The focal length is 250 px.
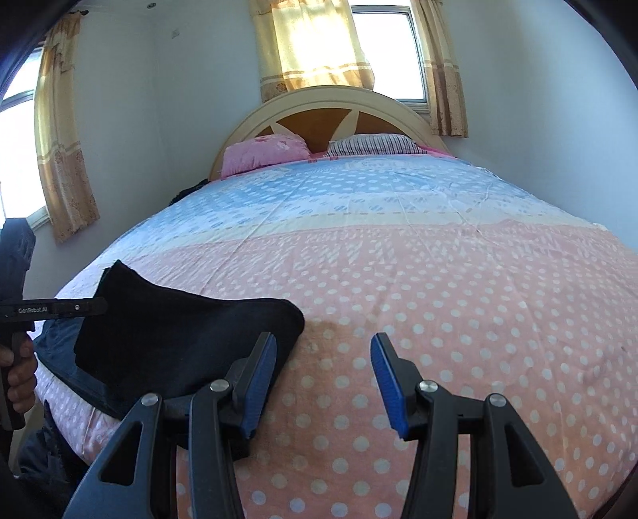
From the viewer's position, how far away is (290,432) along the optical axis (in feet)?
0.44

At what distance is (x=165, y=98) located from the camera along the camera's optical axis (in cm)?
149.6

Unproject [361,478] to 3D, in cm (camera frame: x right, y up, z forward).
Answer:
(2.3, -11.8, 10.5)

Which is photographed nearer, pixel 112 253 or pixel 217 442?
pixel 217 442

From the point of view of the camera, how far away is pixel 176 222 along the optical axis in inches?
27.46

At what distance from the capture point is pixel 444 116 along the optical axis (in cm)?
137.0

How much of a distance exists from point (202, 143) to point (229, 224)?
180.9 cm

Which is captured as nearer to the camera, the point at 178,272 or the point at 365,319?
the point at 365,319

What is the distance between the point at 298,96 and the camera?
1.47 m

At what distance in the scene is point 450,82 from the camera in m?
1.19

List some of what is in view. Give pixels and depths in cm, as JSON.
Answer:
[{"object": "headboard", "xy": [319, 104], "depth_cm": 149.0}]

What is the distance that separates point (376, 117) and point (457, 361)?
183.2cm

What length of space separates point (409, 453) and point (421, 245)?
0.890 feet

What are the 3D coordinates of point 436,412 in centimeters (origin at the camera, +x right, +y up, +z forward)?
(3.6, -4.4, 6.3)

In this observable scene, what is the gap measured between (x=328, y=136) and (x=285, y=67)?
693 millimetres

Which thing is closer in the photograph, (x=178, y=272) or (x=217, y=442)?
(x=217, y=442)

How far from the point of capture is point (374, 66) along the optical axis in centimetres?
137.3

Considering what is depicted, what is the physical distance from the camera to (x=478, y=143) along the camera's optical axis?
1.44 m
